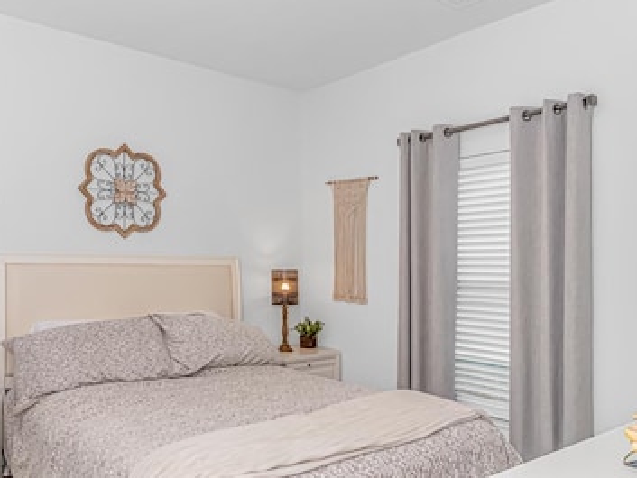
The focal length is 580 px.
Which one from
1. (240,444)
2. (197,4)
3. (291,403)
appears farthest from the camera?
(197,4)

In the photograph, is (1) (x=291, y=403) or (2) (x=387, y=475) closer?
(2) (x=387, y=475)

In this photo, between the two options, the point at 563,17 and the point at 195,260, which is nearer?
the point at 563,17

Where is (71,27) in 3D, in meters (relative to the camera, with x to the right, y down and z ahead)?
(-1.46, -1.24, 3.28)

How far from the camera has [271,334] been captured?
4.40 metres

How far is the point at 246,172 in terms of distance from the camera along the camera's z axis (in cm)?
429

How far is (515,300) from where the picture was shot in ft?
10.6

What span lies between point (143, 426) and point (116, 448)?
19 centimetres

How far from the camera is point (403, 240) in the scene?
149 inches

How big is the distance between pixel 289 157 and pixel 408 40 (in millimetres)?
1322

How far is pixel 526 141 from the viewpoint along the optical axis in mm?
3275

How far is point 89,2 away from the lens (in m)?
2.99

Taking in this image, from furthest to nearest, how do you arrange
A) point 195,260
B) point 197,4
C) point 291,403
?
point 195,260 → point 197,4 → point 291,403

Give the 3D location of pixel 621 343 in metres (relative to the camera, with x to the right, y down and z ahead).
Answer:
(1.42, 0.50, 2.97)

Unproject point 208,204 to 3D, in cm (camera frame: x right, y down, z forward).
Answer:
(-79, -24, 404)

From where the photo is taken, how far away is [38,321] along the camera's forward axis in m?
3.08

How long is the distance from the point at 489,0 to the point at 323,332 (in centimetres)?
244

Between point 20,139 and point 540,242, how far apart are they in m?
2.88

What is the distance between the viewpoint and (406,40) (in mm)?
3711

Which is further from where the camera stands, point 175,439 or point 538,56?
point 538,56

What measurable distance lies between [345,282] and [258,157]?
1137 millimetres

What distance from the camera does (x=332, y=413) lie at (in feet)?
7.66

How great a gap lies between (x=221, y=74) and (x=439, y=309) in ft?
7.25
